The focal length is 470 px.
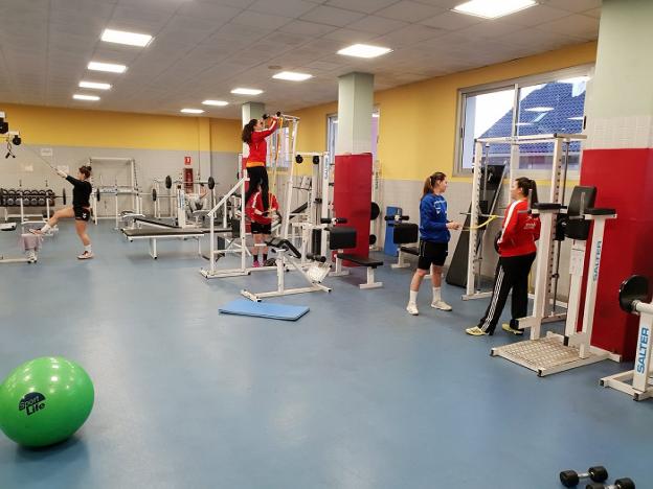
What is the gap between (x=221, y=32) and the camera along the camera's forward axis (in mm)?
5266

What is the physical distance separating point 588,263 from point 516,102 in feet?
10.4

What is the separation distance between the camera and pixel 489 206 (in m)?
6.06

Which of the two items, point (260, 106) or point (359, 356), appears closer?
point (359, 356)

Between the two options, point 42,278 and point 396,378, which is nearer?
point 396,378

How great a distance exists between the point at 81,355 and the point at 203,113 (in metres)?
10.5

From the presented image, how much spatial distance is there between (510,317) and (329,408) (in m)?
2.73

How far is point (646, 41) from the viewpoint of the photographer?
135 inches

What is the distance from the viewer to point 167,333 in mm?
4070

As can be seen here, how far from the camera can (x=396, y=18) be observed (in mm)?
4617

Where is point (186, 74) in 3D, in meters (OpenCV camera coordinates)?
(-2.25, -2.74, 7.64)

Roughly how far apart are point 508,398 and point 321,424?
1.26 meters

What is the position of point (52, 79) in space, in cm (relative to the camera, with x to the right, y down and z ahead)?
(-481, -290, 834)

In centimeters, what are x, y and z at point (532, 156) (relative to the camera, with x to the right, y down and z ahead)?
(260, -112, 600)

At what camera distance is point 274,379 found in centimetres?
322

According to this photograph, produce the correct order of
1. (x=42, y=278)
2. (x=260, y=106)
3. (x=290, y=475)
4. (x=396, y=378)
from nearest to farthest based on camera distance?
(x=290, y=475) → (x=396, y=378) → (x=42, y=278) → (x=260, y=106)

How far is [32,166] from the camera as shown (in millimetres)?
12203

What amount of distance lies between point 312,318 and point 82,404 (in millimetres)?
2514

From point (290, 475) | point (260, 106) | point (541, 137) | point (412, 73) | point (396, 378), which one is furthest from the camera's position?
point (260, 106)

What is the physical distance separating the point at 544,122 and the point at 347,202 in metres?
2.77

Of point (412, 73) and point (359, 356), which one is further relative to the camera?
point (412, 73)

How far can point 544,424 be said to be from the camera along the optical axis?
9.00 ft

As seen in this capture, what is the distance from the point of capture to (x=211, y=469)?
2.24 meters
